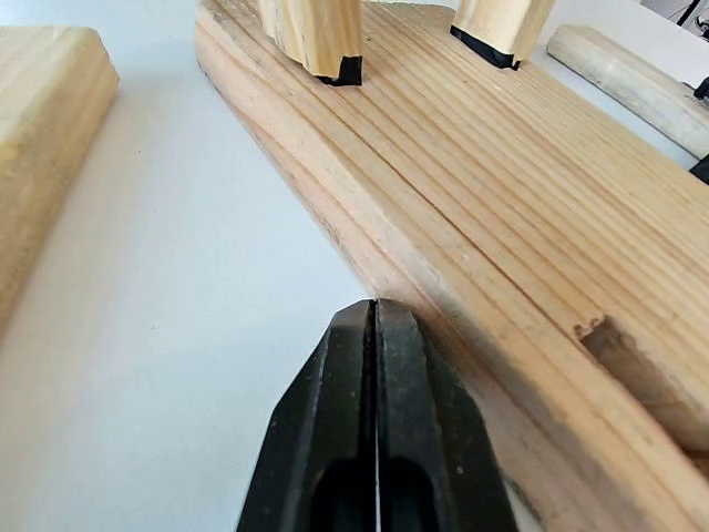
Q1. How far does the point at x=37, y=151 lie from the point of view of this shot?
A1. Its depth is about 8.8 centimetres.

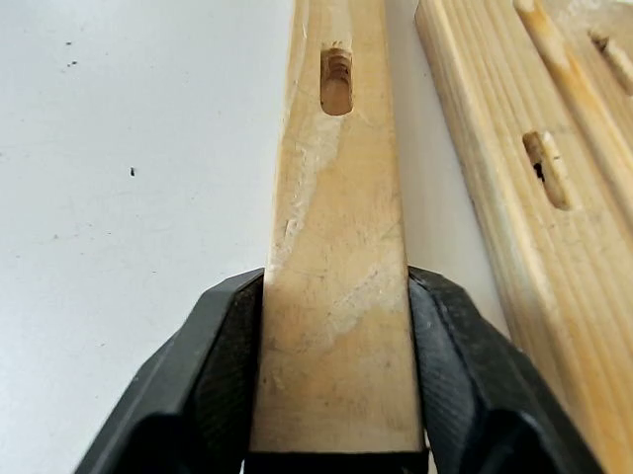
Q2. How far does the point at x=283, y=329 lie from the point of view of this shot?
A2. Its depth is about 7.5 centimetres.

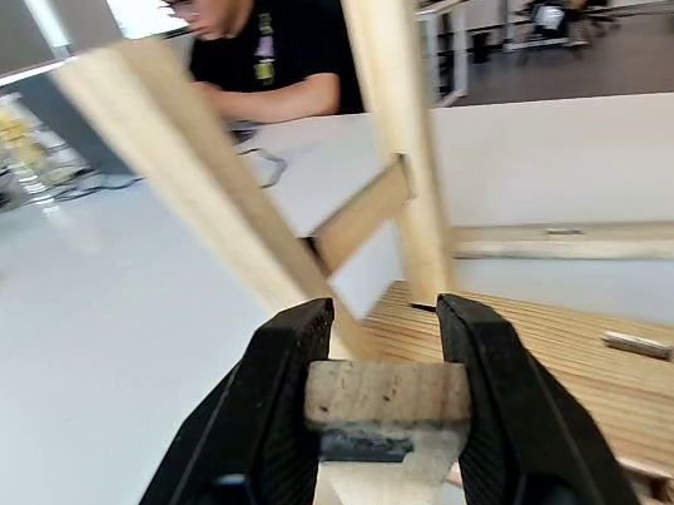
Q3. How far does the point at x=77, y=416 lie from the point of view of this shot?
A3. Its depth is about 32.4 centimetres.

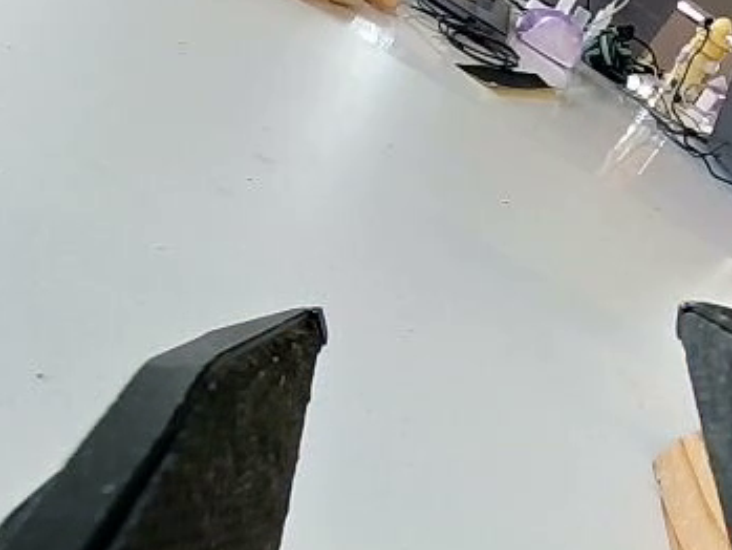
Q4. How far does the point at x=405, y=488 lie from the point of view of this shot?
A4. Its depth is about 16.9 centimetres.

